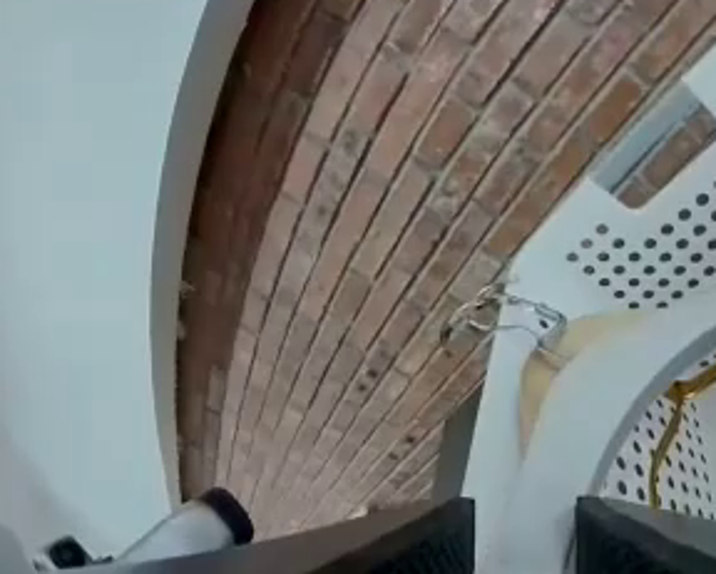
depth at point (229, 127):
27.1 inches
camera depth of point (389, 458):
40.9 inches
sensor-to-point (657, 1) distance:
13.0 inches
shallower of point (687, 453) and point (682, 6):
point (687, 453)
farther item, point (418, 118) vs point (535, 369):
point (418, 118)
